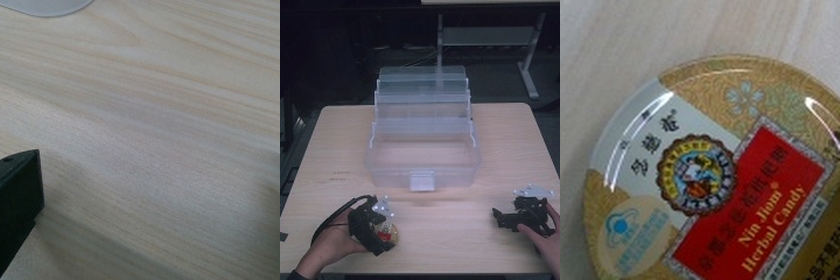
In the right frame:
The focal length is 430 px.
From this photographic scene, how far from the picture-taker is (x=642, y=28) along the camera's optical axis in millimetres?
124

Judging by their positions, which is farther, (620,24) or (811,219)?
(620,24)

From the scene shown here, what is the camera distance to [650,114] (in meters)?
0.099

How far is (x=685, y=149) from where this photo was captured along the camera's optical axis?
9.9 centimetres

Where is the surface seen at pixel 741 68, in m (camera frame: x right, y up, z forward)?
(0.010, 0.017, 0.102)

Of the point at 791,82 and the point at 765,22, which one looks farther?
the point at 765,22

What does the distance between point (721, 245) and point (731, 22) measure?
2.57 inches

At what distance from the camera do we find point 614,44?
12.3cm

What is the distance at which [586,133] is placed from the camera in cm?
12.1

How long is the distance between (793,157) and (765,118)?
11 millimetres

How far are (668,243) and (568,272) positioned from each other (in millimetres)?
38

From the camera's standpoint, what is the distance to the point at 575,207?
11.9cm

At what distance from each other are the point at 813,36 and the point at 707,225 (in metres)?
0.067

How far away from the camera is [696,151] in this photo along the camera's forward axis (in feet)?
0.326

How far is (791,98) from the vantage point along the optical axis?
0.102 meters

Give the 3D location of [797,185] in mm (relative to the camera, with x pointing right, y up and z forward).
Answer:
(22, -10, 101)

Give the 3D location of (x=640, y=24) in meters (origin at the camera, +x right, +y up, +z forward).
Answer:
(-0.017, 0.034, 0.124)

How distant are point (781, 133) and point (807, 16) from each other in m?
0.047

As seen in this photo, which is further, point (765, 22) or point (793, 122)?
point (765, 22)

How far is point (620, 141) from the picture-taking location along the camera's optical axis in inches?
3.85

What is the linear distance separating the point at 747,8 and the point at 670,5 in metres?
0.023
